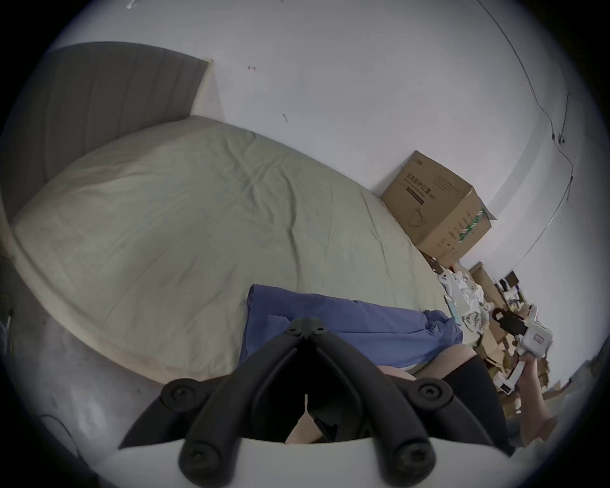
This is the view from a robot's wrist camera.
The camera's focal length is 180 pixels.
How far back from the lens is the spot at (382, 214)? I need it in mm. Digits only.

981

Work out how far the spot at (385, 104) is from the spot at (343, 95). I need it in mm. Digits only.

290

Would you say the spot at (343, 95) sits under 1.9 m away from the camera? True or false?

true

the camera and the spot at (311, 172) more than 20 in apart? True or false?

true

